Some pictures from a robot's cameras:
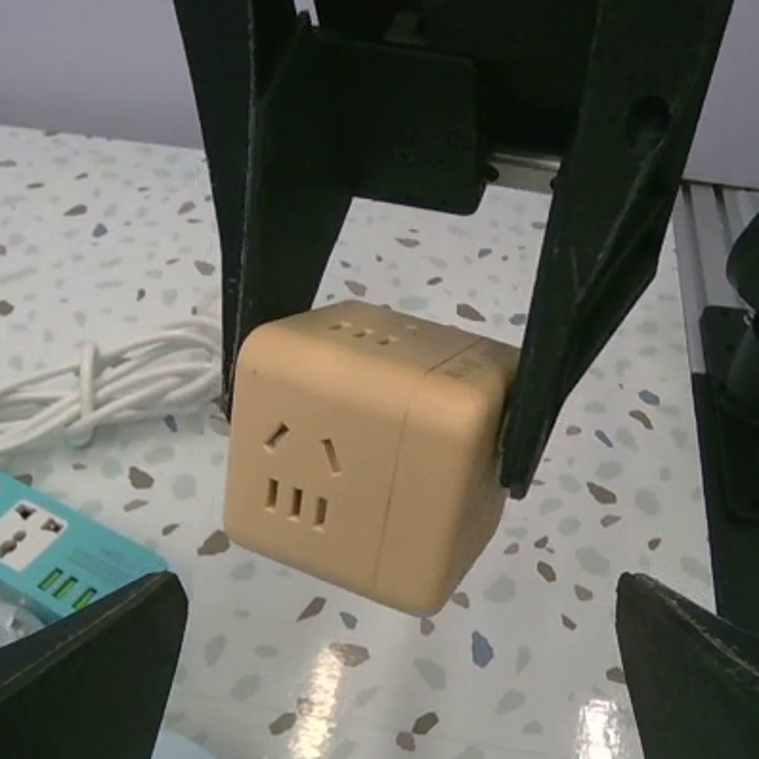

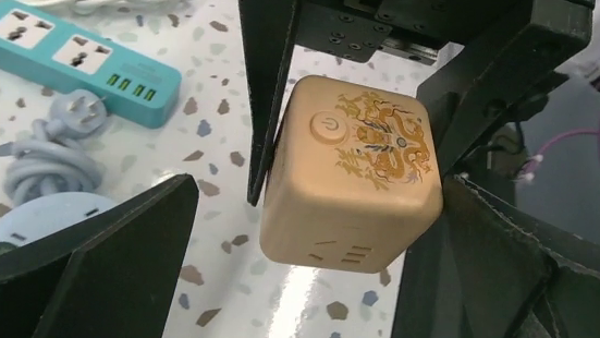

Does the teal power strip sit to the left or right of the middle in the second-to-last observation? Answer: left
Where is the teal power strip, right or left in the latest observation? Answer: left
